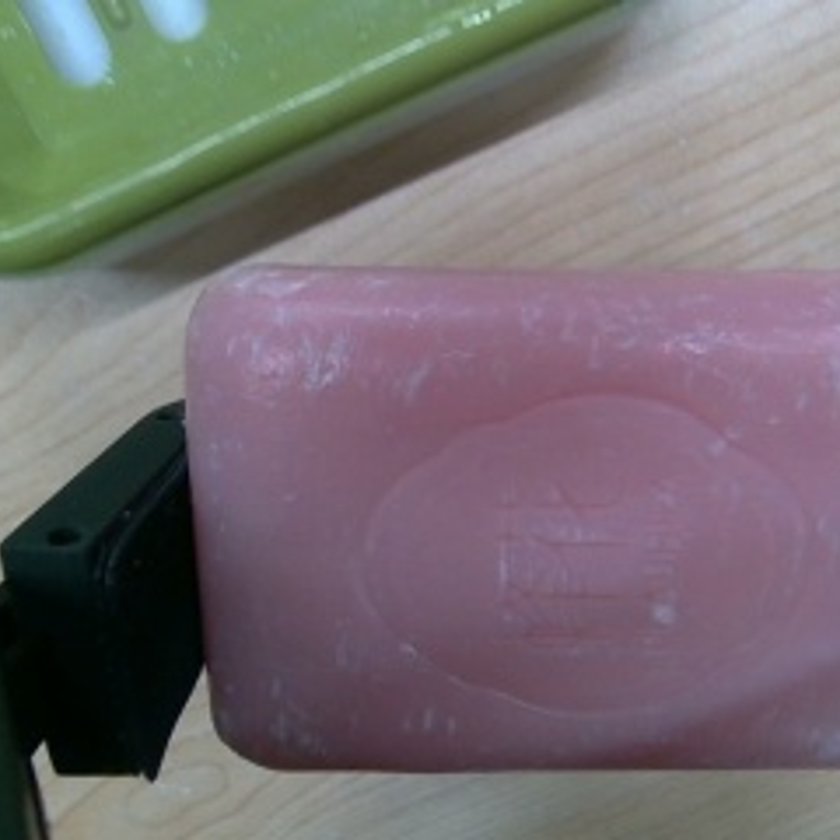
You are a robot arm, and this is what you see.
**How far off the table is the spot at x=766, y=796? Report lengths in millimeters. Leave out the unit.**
0

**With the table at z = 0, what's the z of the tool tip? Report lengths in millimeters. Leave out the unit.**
37

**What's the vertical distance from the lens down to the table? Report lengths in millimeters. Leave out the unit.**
145

